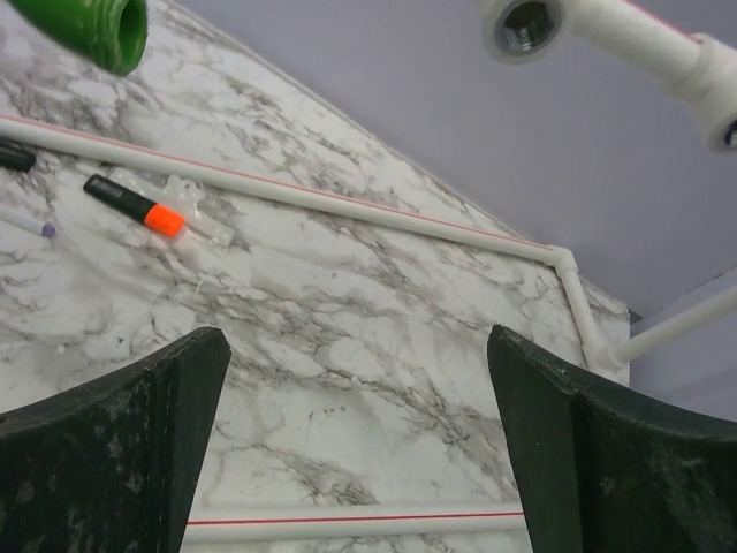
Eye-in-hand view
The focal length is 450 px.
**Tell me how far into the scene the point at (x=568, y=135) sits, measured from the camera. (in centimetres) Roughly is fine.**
64 cm

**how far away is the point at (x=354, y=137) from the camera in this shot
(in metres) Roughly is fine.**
0.73 m

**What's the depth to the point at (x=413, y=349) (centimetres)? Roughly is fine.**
55 cm

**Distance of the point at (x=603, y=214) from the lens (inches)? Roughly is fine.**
27 in

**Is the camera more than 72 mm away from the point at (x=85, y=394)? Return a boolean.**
true

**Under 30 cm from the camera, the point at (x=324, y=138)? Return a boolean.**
false

